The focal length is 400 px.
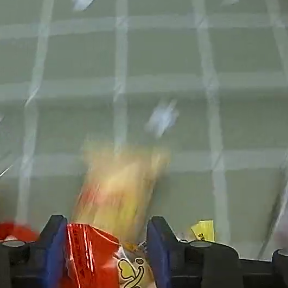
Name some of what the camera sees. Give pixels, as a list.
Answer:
- red snack packet (94, 284)

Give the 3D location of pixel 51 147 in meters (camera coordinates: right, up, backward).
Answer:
(-0.049, -0.002, -0.211)

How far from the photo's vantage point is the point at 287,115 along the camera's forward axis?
0.21 m

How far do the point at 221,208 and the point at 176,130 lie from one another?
0.155ft

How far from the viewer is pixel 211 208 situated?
0.634 feet

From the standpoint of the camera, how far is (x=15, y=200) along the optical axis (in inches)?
7.82

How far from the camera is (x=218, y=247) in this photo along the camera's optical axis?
9.9 centimetres

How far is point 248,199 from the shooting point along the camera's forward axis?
19.4 centimetres

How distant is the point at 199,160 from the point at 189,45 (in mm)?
73

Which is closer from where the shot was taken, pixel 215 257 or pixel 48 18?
pixel 215 257

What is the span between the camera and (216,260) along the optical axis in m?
0.09

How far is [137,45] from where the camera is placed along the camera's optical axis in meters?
0.24

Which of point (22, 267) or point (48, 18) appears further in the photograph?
point (48, 18)

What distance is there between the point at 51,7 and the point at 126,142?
0.11 metres

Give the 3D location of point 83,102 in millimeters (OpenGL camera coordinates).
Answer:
(-33, 23, -221)

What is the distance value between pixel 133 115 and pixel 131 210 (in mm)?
55

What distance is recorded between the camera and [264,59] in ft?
0.75
